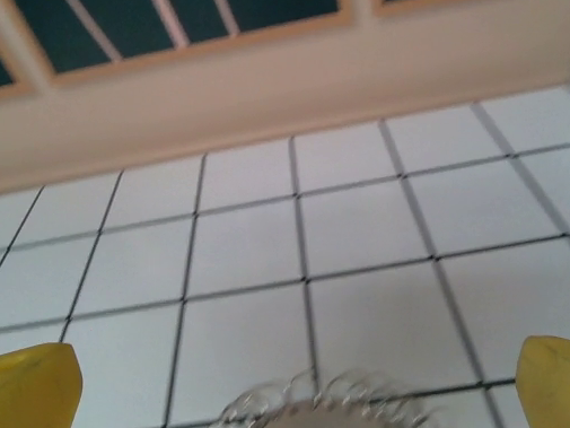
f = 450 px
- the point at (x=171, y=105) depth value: 495 millimetres.
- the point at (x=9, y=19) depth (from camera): 428 millimetres.
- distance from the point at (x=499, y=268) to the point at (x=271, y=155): 251 millimetres.
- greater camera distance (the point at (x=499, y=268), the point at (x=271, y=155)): The point at (x=271, y=155).
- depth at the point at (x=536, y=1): 434 millimetres.
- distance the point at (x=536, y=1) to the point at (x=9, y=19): 523 millimetres.
